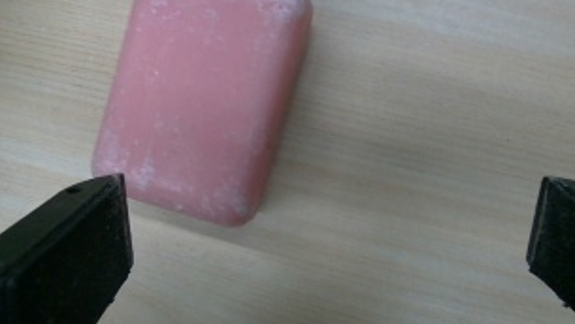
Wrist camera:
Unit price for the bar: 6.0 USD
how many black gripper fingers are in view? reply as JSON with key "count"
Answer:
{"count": 2}
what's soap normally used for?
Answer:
It's used with water for washing hands or skin.
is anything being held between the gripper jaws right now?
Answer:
No, nothing is gripped.
Can you tell how far the surface at column 206, row 187 is from the camera?
Answer:
approx. 12.1 centimetres
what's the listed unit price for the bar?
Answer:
The listed unit price is 6.0 USD.
